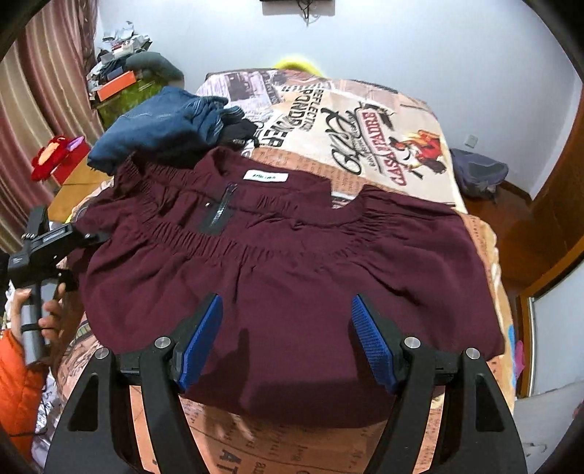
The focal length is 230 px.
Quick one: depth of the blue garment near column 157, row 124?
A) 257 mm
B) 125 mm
A

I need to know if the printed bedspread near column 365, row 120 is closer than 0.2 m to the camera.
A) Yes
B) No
B

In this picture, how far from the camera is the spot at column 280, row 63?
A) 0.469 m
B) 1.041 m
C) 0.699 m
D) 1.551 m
B

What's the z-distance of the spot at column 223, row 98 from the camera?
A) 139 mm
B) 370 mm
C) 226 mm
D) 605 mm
B

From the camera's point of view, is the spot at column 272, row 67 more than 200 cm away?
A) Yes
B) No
B

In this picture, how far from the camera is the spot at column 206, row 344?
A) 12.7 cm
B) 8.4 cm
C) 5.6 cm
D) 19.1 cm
B

